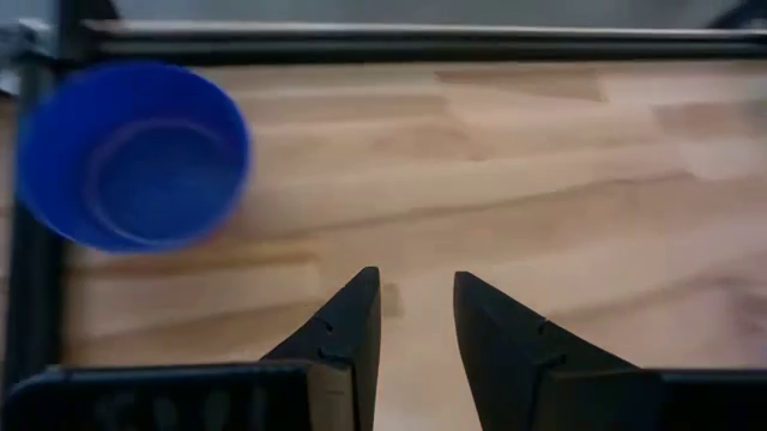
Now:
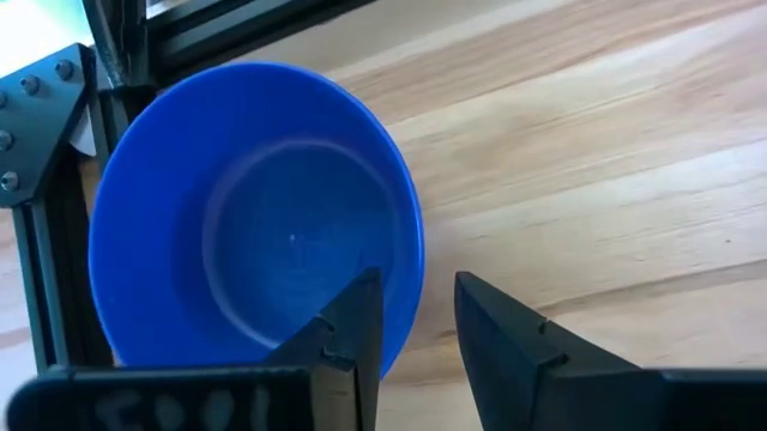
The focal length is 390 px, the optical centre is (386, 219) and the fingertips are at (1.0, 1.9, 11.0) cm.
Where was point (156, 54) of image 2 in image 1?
[92, 46]
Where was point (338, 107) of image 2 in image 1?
[220, 104]
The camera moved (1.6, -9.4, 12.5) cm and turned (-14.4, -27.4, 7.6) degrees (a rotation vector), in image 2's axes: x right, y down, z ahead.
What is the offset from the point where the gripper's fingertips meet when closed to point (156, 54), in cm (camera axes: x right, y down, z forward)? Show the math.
Match in image 1: (92, 46)
Lens distortion: small
Corrected for the turn = (92, 46) rotated by (14.4, 27.4, -7.6) degrees = (279, -6)
Disparity in x = 279 - 156 = 123 px
Pixels from centre = 279 - 386 = -107 px
Depth = (focal length * move right - pixels from centre * move ahead) / disparity = (390 * 1.6 - (-107) * 12.5) / 123 = (624 - (-1337.5)) / 123 = 1961.5 / 123 = 15.9 cm
Right of the camera = (x - centre x) * depth / focal length = (156 - 386) * 15.9 / 390 = -9.4 cm
Down from the camera = (y - centre y) * depth / focal length = (54 - 219) * 15.9 / 390 = -6.7 cm
From the fingertips = (right, down, depth) - fingertips = (-9.4, -6.7, 15.9) - (1.0, 1.9, 11.0) = (-10.4, -8.6, 4.9) cm
Between the fingers? no
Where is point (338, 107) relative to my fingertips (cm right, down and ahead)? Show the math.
Match in image 1: (220, 104)
Lens distortion: small
Corrected for the turn = (220, 104) rotated by (14.4, 27.4, -7.6) degrees = (389, 14)
Disparity in y = 14 - 107 = -93 px
Pixels from centre = 14 - 219 = -205 px
Depth = (focal length * move down - pixels from centre * move ahead) / disparity = (390 * (-9.4) - (-205) * 12.5) / (-93) = (-3666 - (-2562.5)) / (-93) = -1103.5 / (-93) = 11.9 cm
Right of the camera = (x - centre x) * depth / focal length = (338 - 386) * 11.9 / 390 = -1.5 cm
Down from the camera = (y - centre y) * depth / focal length = (107 - 219) * 11.9 / 390 = -3.4 cm
From the fingertips = (right, down, depth) - fingertips = (-1.5, -3.4, 11.9) - (1.0, 1.9, 11.0) = (-2.5, -5.3, 0.9) cm
Between the fingers? no
